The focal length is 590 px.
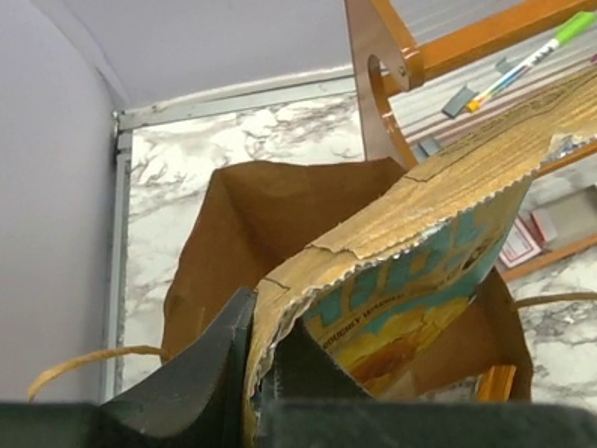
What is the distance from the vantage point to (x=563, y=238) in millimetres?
589

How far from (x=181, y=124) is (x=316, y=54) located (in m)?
0.191

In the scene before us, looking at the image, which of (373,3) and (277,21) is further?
(277,21)

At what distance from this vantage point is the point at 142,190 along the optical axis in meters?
0.718

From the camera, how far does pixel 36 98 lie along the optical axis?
0.585m

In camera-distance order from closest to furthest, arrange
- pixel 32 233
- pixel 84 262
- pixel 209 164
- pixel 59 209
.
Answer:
pixel 32 233
pixel 59 209
pixel 84 262
pixel 209 164

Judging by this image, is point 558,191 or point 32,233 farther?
point 558,191

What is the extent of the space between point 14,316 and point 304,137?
14.66 inches

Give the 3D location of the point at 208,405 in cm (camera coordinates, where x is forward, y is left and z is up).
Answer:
(7.5, 1.1, -2.3)

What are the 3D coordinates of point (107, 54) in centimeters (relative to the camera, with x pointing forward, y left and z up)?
(69.7, 22.8, 20.1)

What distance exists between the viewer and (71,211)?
62.4cm

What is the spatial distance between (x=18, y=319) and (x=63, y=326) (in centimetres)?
7.4

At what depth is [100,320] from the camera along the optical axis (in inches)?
25.76

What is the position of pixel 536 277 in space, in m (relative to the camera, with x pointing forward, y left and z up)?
(0.592, -0.238, -0.053)

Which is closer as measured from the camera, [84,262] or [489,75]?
[489,75]

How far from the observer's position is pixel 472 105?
49.7 cm

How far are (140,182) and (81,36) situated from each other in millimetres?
180

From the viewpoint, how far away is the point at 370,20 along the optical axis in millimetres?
388

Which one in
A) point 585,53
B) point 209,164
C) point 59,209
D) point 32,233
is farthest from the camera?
point 209,164

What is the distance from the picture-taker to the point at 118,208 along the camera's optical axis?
2.360 ft

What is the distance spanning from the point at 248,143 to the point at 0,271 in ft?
1.069

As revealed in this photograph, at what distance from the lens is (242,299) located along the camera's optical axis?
0.426 feet

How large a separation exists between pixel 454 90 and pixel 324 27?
0.228 m
